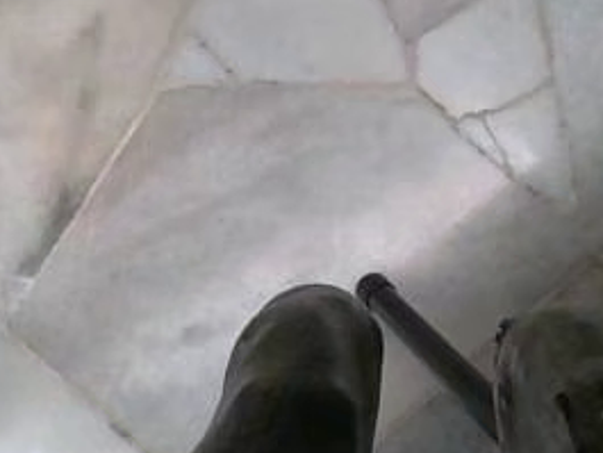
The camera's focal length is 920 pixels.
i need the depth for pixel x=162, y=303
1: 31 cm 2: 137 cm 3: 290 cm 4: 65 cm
4
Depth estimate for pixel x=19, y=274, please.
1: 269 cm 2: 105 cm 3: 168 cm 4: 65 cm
4
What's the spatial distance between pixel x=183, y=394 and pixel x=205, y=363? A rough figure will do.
3 cm
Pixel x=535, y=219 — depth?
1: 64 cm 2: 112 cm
1
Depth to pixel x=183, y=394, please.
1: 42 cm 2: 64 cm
2
